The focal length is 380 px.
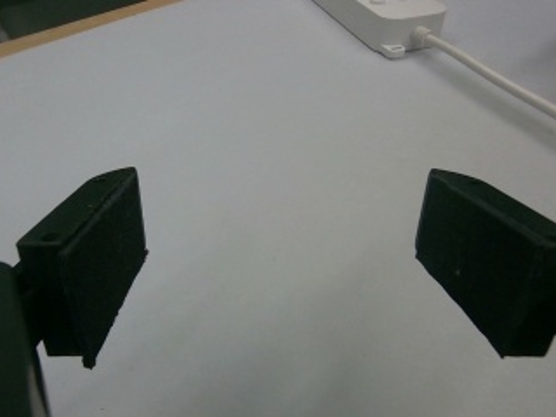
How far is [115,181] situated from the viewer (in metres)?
0.094

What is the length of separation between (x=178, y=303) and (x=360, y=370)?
8.7 centimetres

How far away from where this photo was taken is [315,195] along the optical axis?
229 mm

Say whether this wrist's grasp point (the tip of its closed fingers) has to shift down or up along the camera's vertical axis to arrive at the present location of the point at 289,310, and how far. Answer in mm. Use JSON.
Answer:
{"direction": "down", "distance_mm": 45}

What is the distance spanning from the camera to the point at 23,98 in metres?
0.309

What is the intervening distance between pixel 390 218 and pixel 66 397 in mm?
179

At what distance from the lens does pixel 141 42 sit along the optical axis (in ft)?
1.254

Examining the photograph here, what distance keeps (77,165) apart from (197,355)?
163 millimetres

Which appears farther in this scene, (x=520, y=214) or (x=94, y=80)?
(x=94, y=80)

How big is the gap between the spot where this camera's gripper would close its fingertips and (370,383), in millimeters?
87

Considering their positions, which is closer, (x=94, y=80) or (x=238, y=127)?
(x=238, y=127)

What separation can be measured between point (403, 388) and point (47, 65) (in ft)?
1.300

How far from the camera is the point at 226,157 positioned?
0.254 m

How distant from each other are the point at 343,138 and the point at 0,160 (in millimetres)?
242

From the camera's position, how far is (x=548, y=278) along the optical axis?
0.243 feet

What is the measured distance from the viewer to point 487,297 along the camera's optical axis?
0.085 meters

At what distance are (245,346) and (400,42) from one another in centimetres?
31.0

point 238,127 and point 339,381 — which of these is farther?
point 238,127

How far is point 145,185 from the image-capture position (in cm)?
23.6

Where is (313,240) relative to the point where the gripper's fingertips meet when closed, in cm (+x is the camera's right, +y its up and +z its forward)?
(1.6, -1.5, 9.3)

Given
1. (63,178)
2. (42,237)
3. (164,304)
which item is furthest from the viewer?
(63,178)

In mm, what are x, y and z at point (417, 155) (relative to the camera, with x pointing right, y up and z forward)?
(92, 35, 255)

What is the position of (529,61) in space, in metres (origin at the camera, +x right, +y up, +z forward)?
(0.221, 0.130, 0.345)

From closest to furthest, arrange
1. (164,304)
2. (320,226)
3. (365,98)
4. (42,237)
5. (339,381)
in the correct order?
(42,237) < (339,381) < (164,304) < (320,226) < (365,98)

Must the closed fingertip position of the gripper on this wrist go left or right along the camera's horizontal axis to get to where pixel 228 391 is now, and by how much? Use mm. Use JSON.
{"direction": "left", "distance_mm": 23}

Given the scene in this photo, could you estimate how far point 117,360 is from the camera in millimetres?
158

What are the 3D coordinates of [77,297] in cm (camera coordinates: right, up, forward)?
(-3.9, -1.7, 7.1)
